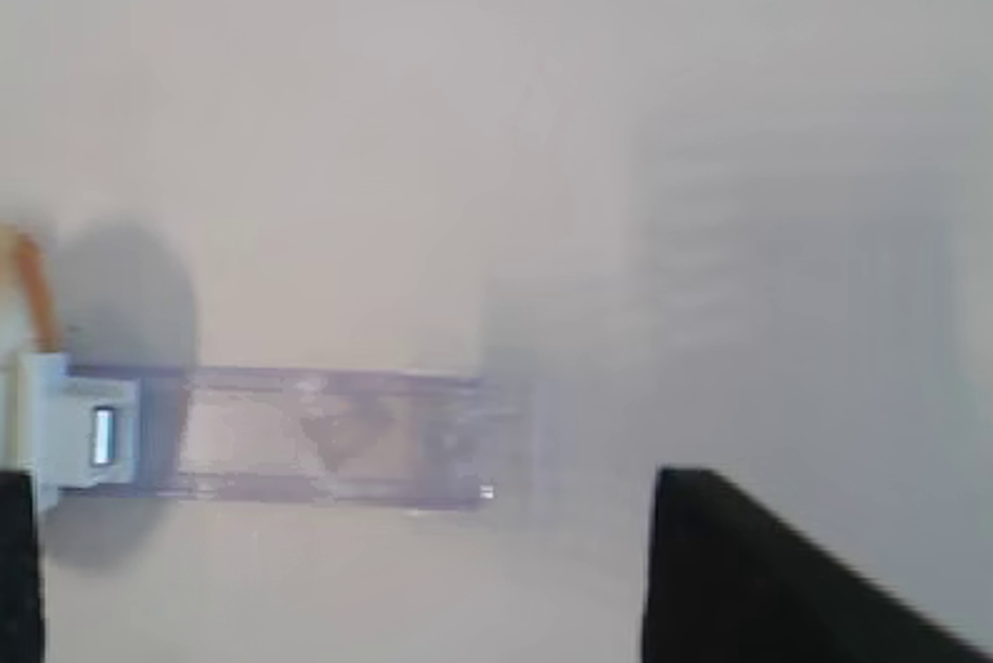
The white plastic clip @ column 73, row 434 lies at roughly 0.280 meters from the camera.
